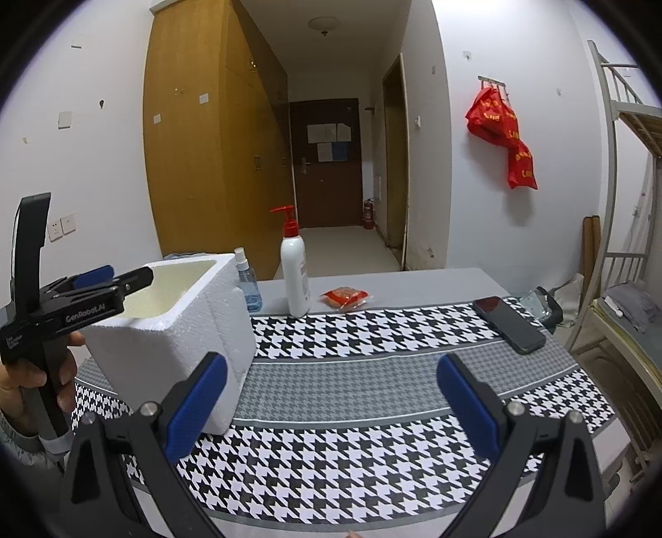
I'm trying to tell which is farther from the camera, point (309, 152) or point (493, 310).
Point (309, 152) sits farther back.
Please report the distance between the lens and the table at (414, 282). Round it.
The depth is 56 cm.
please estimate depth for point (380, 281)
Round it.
Depth: 57 cm.
